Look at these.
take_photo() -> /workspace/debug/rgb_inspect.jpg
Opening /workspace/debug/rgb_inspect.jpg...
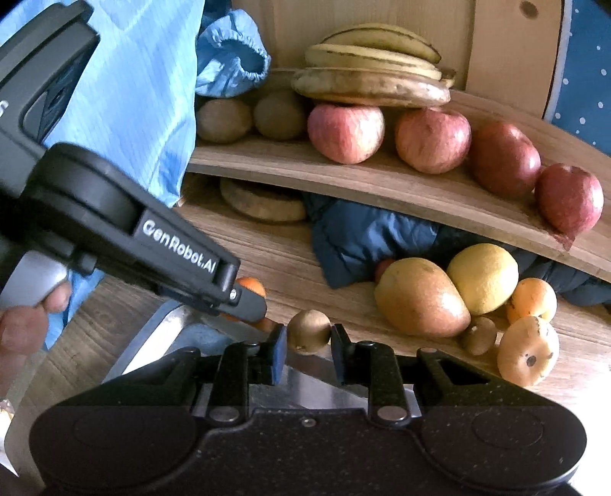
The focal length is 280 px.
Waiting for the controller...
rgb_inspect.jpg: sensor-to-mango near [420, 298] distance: 17.0cm
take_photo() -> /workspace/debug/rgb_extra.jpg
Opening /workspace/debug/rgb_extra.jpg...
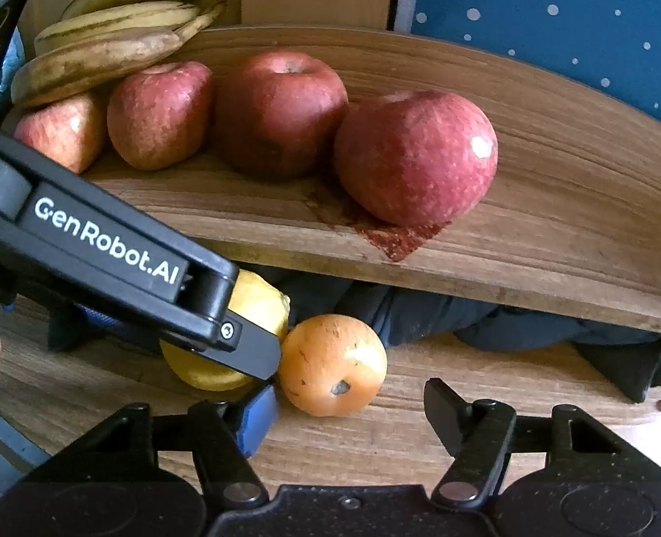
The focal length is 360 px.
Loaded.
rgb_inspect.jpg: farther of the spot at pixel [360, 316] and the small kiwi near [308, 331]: the spot at pixel [360, 316]
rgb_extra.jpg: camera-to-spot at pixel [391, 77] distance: 18.3cm
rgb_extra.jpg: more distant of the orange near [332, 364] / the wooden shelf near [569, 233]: the wooden shelf
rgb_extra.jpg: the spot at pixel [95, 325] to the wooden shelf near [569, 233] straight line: 26.9cm
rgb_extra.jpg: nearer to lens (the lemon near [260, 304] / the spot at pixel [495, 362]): the lemon near [260, 304]
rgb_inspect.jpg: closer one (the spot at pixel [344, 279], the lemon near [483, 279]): the lemon near [483, 279]
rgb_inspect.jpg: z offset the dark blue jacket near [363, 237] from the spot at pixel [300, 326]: 8.0cm
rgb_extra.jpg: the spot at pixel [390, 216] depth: 14.8cm
